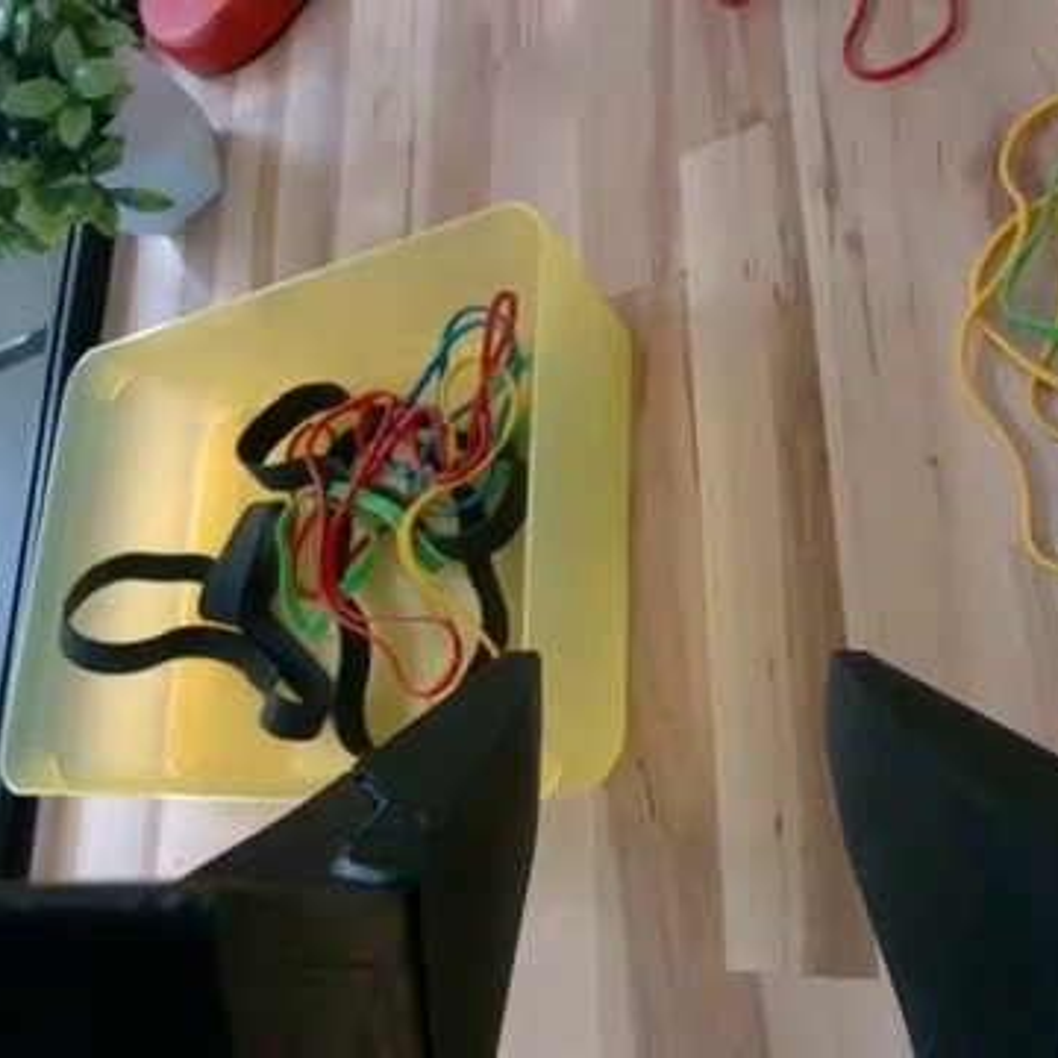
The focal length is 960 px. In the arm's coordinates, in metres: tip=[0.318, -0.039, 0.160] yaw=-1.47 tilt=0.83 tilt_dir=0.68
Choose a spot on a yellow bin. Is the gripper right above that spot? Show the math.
Yellow bin: at (148, 733)
Spot straight below the gripper: (992, 784)
Offset right in the image ≈ -0.345 m
Offset up in the image ≈ 0.032 m
Image right, in the arm's axes = (cos(yaw), sin(yaw)) = (cos(-1.47), sin(-1.47)) = (0.101, -0.995)
Image up, in the arm's axes = (-sin(yaw), cos(yaw)) = (0.995, 0.101)
Move = offset right · image right + offset up · image up = -0.345 · (0.101, -0.995) + 0.032 · (0.995, 0.101) = (-0.003, 0.347) m
Goal = tip + move = (0.318, -0.039) + (-0.003, 0.347) = (0.315, 0.308) m
Distance to move = √((-0.003)² + 0.347²) = 0.347 m
Lined up (within 0.02 m)? 0.347 ≥ 0.02, so no
